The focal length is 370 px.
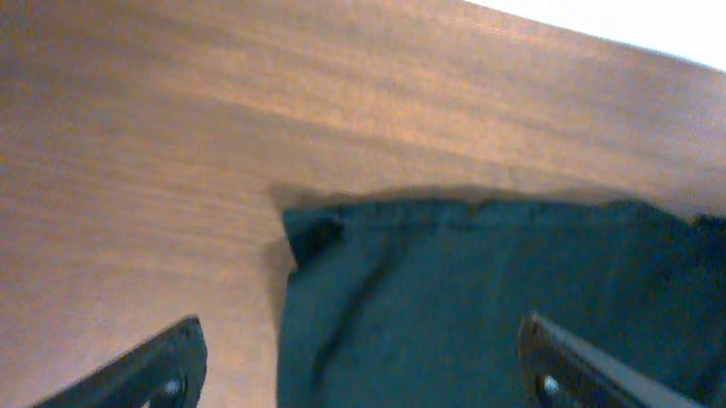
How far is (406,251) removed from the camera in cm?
28.4

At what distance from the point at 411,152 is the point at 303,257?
0.119 meters

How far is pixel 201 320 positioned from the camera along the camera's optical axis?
251 millimetres

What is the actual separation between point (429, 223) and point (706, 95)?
0.326 m

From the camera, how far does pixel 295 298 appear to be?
259 mm

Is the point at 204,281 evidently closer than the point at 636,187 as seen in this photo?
Yes

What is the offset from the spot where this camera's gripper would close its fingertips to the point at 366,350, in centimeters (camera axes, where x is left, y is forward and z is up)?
(-0.3, 17.1, -7.2)

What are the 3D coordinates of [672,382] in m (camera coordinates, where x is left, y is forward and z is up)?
(-0.257, 0.305, -0.149)

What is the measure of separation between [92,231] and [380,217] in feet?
0.658

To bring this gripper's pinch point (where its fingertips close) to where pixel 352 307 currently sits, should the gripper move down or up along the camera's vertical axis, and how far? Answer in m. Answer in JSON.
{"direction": "down", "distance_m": 0.041}

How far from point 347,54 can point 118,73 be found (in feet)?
0.564

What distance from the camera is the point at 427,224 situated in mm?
289

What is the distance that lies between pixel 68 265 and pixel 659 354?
0.457 metres

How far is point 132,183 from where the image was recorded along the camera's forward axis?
0.257m

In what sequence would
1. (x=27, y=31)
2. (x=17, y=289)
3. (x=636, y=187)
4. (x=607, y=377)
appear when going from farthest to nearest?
(x=636, y=187) → (x=27, y=31) → (x=17, y=289) → (x=607, y=377)

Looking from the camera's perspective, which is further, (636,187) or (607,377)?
(636,187)

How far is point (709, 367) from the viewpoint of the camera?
0.310m

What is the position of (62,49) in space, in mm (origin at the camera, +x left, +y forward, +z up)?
(217, 262, 112)

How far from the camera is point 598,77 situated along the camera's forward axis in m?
0.345

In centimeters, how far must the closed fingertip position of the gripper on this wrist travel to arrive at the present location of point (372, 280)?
18.2

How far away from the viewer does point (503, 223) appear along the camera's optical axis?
29.8cm

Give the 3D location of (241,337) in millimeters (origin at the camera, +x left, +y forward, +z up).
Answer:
(85, 254, -92)

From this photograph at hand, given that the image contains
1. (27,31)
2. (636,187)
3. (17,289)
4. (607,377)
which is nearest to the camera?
(607,377)

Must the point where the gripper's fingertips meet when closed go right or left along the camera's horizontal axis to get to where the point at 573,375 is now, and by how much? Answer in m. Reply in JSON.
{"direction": "right", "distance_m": 0.042}

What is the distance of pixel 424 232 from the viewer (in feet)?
0.945

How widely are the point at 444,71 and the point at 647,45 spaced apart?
22.1 centimetres

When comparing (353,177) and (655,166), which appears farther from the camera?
(655,166)
